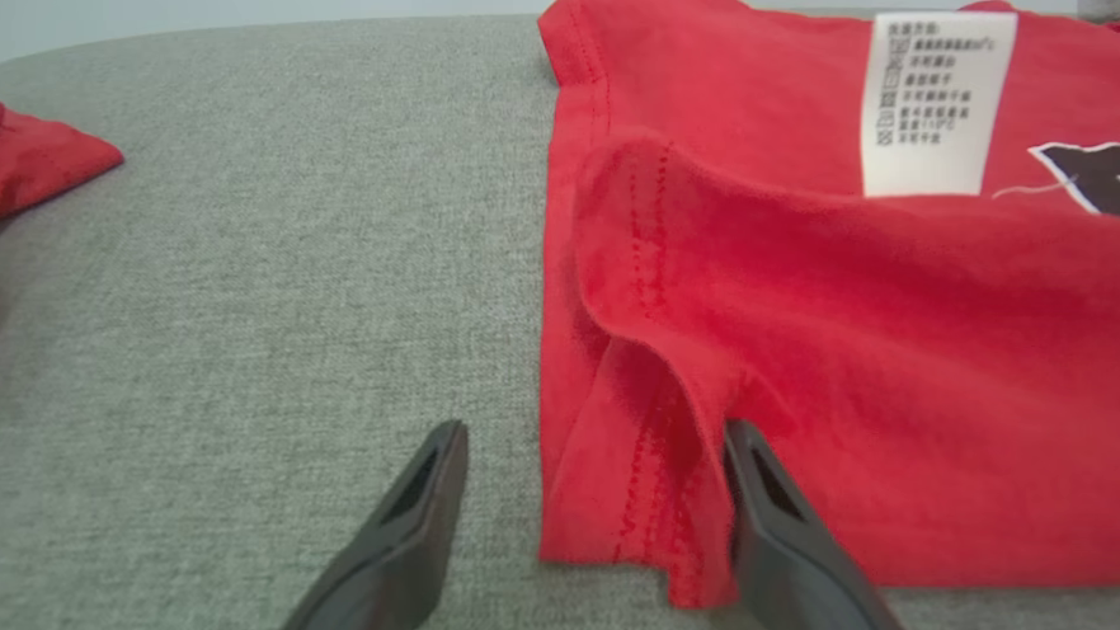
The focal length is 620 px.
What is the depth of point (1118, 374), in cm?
10.8
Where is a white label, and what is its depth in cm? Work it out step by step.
Position in the image: (937, 103)
Edge pixels: (920, 194), (946, 12)
Size in the image = √((946 − 920)² + (194 − 12)²) = 184 px
Actual size ≈ 3.0 cm
Distance from the camera = focal length × actual size ÷ size in the image = 620 × 3.0 ÷ 184 = 10.1 cm
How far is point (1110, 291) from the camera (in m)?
0.111
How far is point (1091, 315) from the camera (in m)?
0.112
